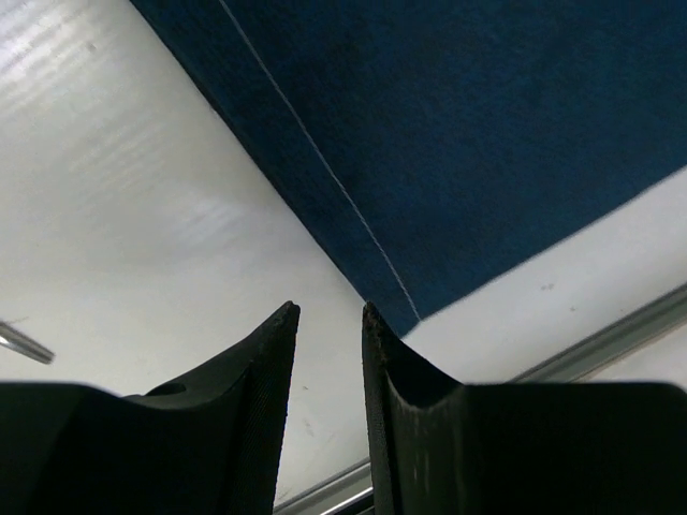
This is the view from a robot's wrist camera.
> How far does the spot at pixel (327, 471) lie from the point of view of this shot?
~0.320 m
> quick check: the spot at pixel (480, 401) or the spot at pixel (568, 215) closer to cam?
The spot at pixel (480, 401)
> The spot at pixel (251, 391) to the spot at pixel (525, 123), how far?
~0.152 m
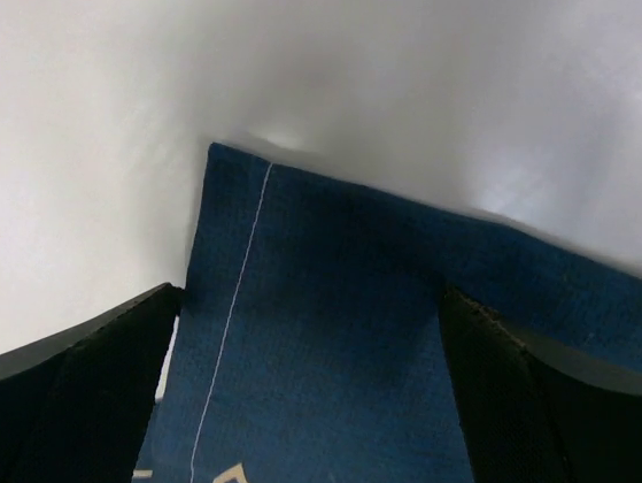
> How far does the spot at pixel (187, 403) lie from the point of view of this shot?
~0.174 m
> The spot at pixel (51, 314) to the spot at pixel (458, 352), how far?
~0.151 m
